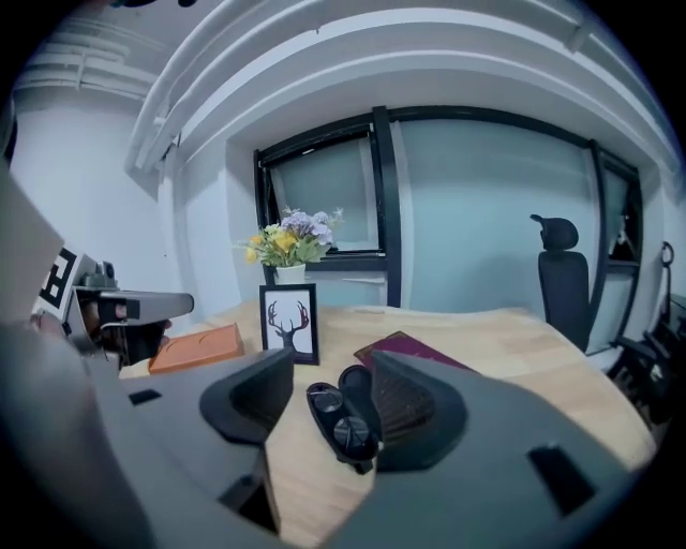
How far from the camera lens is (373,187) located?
3.038 ft

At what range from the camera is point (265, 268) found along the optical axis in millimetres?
1166

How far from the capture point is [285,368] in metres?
0.082

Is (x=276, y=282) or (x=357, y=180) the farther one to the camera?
(x=276, y=282)

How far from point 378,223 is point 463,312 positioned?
76.8cm

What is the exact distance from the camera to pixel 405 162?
77.7 centimetres

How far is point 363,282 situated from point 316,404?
83.6cm

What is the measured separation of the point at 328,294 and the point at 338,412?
36.55 inches

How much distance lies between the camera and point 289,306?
390mm

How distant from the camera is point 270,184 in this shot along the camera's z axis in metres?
1.086

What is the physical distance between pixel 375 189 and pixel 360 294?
2.150 feet

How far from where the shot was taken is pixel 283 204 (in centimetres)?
117.1

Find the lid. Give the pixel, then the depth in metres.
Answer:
[359,389], 0.263 metres

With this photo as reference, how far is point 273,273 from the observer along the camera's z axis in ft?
4.019

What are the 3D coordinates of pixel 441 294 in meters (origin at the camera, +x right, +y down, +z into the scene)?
(0.637, 0.127, 0.883)

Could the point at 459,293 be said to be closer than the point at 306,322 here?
No

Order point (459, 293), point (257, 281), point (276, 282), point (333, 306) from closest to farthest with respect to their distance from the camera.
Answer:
point (333, 306) → point (459, 293) → point (257, 281) → point (276, 282)

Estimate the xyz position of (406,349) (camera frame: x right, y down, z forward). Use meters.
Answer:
(0.158, 0.170, 0.328)
